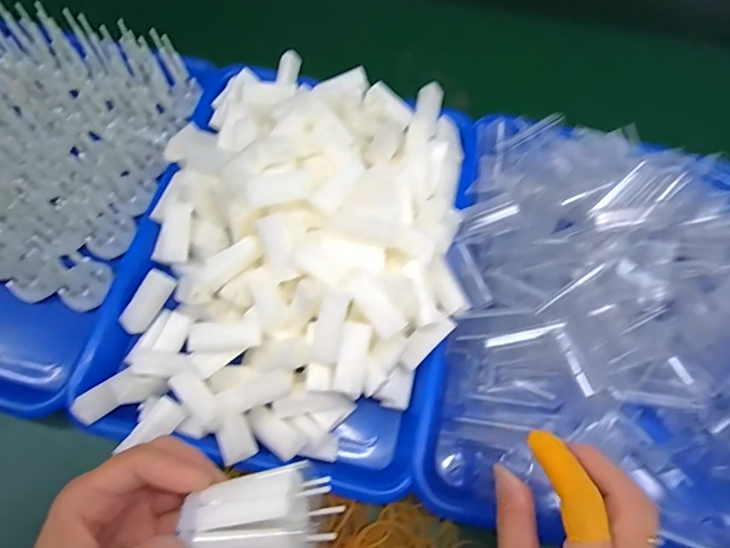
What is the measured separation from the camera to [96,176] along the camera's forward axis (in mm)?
430

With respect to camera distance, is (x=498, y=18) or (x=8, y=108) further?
(x=498, y=18)

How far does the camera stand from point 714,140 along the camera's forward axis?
183.8 centimetres

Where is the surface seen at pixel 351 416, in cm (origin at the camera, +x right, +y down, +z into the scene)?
(-1.0, 10.4, 37.5)

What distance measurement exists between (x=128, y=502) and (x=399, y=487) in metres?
0.164

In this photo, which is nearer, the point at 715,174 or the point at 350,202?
the point at 350,202

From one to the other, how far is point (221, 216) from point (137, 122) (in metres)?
0.140

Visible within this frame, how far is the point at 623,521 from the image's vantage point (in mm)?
249

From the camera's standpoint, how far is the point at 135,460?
0.259 meters

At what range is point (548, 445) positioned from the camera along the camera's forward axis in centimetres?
27.5

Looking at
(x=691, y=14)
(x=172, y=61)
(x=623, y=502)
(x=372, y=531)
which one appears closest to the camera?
(x=623, y=502)

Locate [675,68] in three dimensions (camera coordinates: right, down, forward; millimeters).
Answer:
(1077, -713, 1754)

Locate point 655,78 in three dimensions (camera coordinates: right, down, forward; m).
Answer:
(1.011, -0.680, 1.766)

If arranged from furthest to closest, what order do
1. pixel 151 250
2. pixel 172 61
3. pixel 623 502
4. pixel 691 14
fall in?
pixel 691 14 → pixel 172 61 → pixel 151 250 → pixel 623 502

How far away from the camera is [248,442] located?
1.083 feet

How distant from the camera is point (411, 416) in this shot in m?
0.363

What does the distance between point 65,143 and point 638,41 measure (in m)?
1.916

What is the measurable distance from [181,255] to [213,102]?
144 mm

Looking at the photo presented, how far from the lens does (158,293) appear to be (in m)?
0.375

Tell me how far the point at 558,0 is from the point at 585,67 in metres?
0.254

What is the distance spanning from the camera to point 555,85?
76.31 inches

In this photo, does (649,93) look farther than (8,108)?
Yes

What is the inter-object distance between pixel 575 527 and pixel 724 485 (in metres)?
0.178
